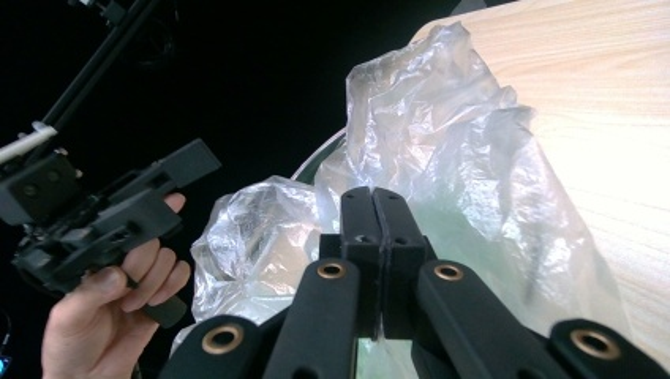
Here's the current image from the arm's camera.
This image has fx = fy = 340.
In this picture, how far from the camera is the plastic bag at pixel column 443, row 149, in cm?
about 15.3 centimetres

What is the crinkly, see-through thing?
A plastic bag

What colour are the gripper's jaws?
Black

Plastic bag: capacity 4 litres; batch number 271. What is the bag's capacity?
4 litres

How far is the point at column 384, row 253 from me, looking through this camera, in cm?
about 8.1 centimetres

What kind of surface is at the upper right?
It is a light wood-grain tabletop.

